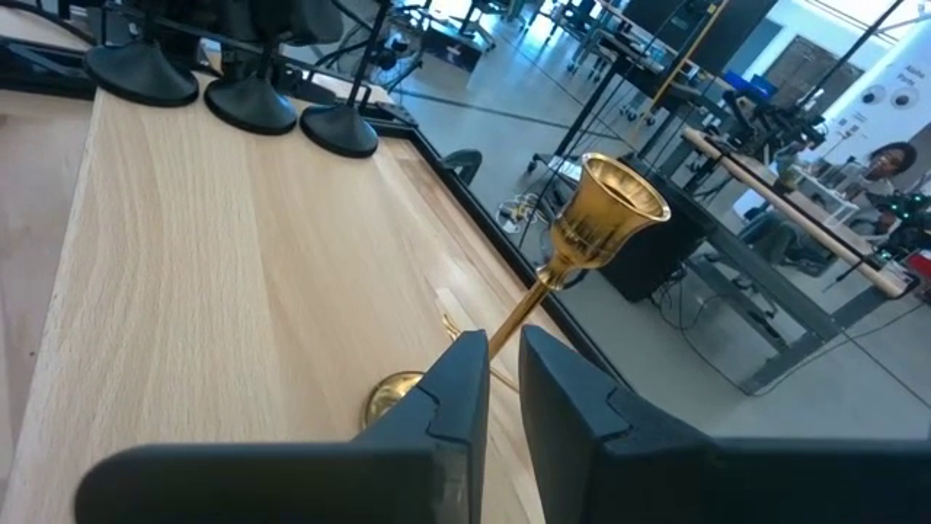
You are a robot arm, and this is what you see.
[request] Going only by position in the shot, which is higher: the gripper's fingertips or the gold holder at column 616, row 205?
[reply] the gold holder at column 616, row 205
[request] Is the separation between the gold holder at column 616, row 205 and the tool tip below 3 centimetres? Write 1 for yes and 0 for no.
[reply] 0
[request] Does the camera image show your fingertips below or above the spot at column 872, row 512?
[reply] above
